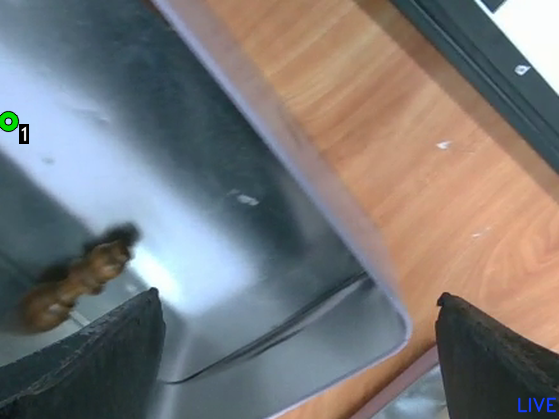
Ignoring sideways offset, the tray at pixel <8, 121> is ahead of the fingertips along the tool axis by 0.060 meters.
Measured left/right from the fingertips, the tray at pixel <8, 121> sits 0.094 meters left.
